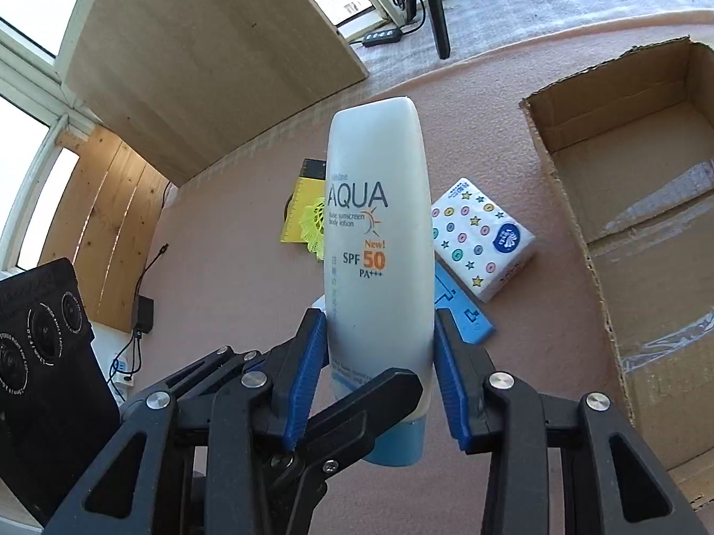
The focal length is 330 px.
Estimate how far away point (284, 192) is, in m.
0.408
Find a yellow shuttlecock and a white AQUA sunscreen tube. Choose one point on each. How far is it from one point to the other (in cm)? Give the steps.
Yellow shuttlecock: at (311, 222), depth ≈ 33.7 cm
White AQUA sunscreen tube: at (379, 256), depth ≈ 10.5 cm
Offset across the image ≈ 7.1 cm
Depth offset = 33.7 - 10.5 = 23.2 cm
Total distance = √(offset across the image² + depth offset²) = √(7.1² + 23.2²) = 24.3 cm
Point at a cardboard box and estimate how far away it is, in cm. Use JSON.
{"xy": [646, 176], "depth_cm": 17.3}
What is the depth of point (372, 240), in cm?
10.6
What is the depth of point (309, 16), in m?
0.340
